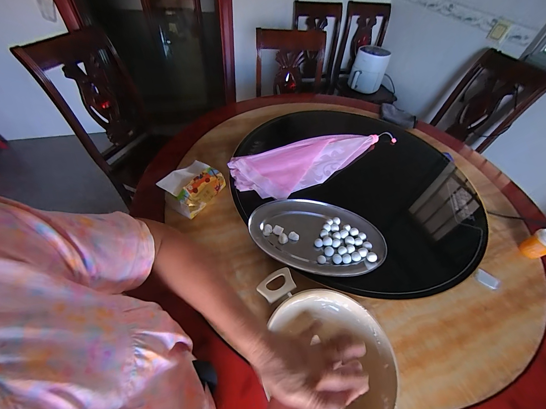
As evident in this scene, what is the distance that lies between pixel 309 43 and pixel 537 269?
4.134 ft

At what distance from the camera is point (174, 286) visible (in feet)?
1.04

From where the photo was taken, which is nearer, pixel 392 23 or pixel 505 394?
pixel 505 394

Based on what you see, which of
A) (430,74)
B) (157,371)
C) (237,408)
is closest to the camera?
(157,371)

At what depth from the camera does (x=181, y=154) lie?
0.84 meters

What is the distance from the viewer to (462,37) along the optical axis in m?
1.42

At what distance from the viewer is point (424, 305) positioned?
0.55m

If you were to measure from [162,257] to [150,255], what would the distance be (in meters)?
0.02

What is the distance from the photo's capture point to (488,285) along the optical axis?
1.937ft

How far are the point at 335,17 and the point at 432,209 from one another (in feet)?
5.32

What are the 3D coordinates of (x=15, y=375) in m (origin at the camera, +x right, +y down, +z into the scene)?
(-0.155, 0.103, 0.144)

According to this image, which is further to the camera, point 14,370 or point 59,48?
point 59,48

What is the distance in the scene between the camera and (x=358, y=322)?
0.47m

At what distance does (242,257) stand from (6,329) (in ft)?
1.51

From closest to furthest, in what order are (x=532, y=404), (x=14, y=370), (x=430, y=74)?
(x=14, y=370), (x=532, y=404), (x=430, y=74)

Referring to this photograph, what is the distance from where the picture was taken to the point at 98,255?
0.23 meters

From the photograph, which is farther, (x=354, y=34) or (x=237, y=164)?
(x=354, y=34)

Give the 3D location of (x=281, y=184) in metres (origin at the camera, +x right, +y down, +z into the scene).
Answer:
(0.025, -0.056, 0.666)

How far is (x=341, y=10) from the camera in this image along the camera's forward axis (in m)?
1.70

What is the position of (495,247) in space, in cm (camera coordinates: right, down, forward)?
(62.1, 11.9, 66.5)

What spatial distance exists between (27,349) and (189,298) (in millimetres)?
173

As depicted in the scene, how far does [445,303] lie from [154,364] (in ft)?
2.03

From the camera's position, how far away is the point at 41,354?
159 mm
